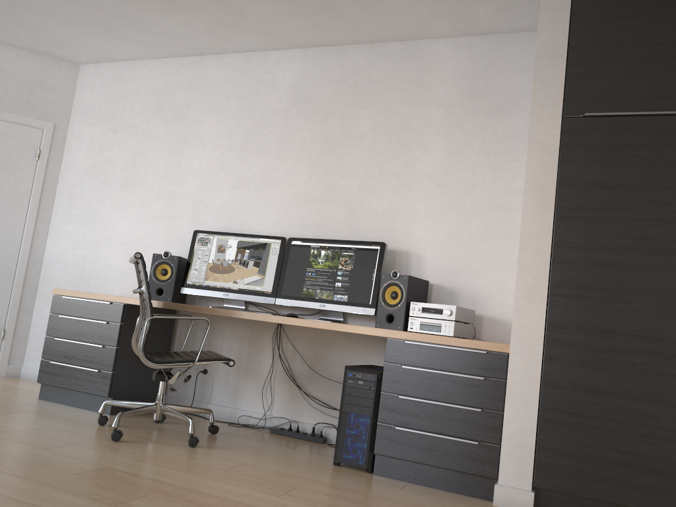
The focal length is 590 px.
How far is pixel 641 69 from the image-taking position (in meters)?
2.82

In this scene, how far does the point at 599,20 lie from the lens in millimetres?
2931

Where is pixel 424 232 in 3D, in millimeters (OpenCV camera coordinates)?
(549, -132, 3703)

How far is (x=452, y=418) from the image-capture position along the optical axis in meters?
2.88

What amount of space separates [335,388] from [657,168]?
2.22m

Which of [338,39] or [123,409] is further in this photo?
[338,39]

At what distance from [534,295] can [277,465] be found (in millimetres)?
1535

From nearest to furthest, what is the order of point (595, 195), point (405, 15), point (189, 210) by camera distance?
point (595, 195) < point (405, 15) < point (189, 210)

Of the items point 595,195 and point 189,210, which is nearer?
point 595,195

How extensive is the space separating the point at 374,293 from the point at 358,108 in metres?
1.32

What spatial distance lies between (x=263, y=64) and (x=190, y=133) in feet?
2.53

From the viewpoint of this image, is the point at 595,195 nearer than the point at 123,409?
Yes

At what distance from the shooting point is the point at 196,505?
2203 millimetres

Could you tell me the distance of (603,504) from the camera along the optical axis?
2.63 meters

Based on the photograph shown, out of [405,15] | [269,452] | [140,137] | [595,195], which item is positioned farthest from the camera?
[140,137]

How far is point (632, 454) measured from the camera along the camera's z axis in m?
2.57

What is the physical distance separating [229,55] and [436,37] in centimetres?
162

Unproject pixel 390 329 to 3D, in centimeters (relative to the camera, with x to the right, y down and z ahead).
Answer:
(28, 40, 307)

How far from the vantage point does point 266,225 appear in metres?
4.14

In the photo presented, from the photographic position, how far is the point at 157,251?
14.6 feet

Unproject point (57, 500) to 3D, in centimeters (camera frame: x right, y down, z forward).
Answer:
(-99, 87, 207)

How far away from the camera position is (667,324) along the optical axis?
260 centimetres

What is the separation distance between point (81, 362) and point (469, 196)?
2.70 meters
